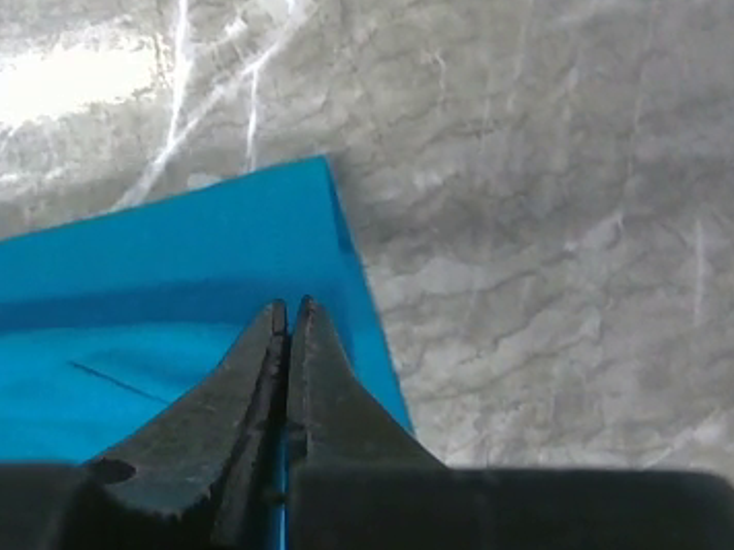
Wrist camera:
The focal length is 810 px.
Operator: Tell me the distance from the camera to pixel (188, 421). In millimeters, please. Digits only.
Robot: 91
Operator: Tell me the distance from the camera to pixel (349, 320). In millimeters, please. Digits only.
Robot: 219
Operator: Tell me the distance from the camera to pixel (159, 174). In millimeters, please. Digits only.
Robot: 209
Operator: Tell me the distance from the camera to pixel (91, 305). In millimeters, please. Digits only.
Robot: 209
Operator: Tell me the distance from the camera to pixel (724, 375). In millimeters, please. Digits only.
Robot: 230
Operator: Tell me the distance from the camera to pixel (448, 23). In millimeters, please. Digits only.
Robot: 203
Operator: How far is it from pixel (448, 23) over to pixel (159, 174) (millimeters)? Digits only.
Robot: 84
